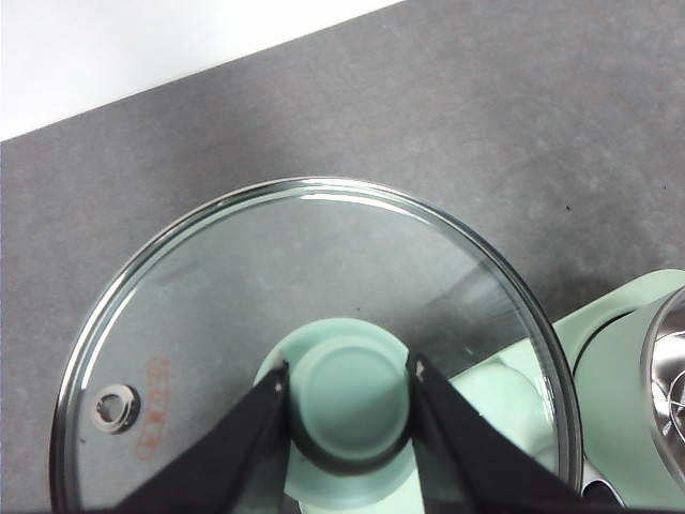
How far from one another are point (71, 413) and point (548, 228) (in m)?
0.41

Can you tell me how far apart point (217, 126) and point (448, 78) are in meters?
0.24

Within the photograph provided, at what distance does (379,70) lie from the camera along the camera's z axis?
505 millimetres

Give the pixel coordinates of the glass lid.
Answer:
[215,322]

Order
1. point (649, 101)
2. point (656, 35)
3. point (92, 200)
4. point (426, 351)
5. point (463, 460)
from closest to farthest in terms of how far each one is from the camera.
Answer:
point (463, 460) → point (426, 351) → point (92, 200) → point (649, 101) → point (656, 35)

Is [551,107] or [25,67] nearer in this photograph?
[25,67]

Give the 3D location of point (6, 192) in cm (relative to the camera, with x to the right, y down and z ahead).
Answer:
(-30.3, -5.8, 43.0)

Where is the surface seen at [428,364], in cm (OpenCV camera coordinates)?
(1.8, 2.5, 11.3)

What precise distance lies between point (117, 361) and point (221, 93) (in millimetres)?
391

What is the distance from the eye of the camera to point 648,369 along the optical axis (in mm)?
265

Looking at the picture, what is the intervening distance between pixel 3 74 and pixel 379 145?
319mm

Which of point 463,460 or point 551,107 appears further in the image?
point 551,107

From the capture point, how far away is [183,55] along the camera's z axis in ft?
1.51

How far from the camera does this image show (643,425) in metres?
0.26

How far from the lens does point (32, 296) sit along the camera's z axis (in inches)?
15.74

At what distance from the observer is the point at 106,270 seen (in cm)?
41.1

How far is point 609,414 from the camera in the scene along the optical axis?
0.967 feet

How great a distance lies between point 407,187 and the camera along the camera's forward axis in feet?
1.50
